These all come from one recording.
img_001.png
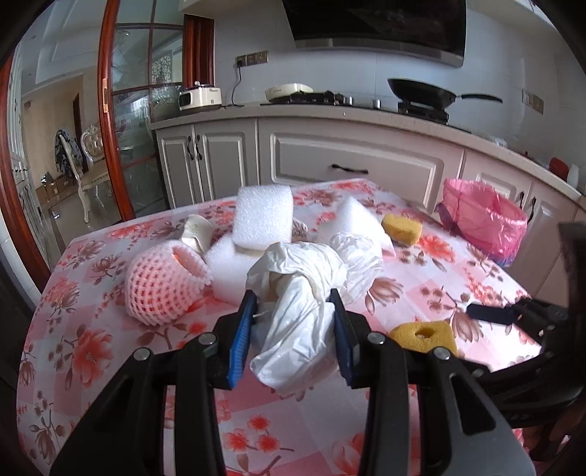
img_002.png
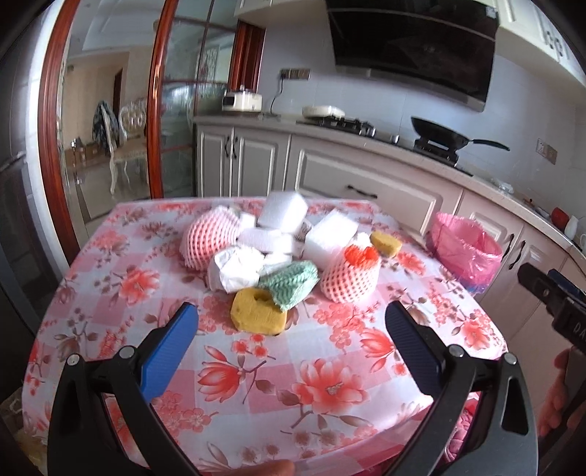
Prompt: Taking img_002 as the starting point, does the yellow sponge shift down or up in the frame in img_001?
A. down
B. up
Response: B

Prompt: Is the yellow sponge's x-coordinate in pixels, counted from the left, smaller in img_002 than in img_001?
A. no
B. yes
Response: B

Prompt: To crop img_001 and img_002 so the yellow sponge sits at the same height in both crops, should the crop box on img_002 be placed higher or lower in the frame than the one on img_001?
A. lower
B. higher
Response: A

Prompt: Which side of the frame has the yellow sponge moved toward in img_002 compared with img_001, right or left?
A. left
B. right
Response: A

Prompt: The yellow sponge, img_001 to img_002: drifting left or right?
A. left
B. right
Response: A

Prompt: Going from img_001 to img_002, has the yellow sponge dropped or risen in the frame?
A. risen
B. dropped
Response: B

